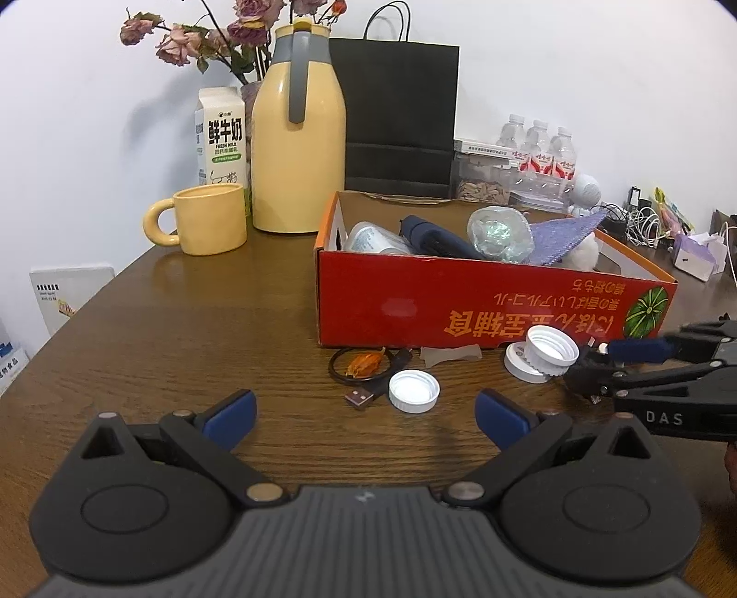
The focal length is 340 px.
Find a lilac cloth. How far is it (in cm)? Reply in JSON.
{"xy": [558, 241], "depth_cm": 24.1}
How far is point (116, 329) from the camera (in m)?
0.25
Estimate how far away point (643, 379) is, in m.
0.13
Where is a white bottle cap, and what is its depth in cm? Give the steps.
Position in the image: (413, 389)
Endpoints: (388, 391), (439, 391)
Span in the image = 439 − 388 = 51 px
Real span ≈ 3.0 cm
Distance = focal length × real span / span in the image = 340 × 3.0 / 51 = 20.0 cm
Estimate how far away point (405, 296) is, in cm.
21.9
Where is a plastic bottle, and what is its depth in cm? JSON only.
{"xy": [561, 146], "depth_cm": 62.0}
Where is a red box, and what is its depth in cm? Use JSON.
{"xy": [372, 300], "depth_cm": 22.0}
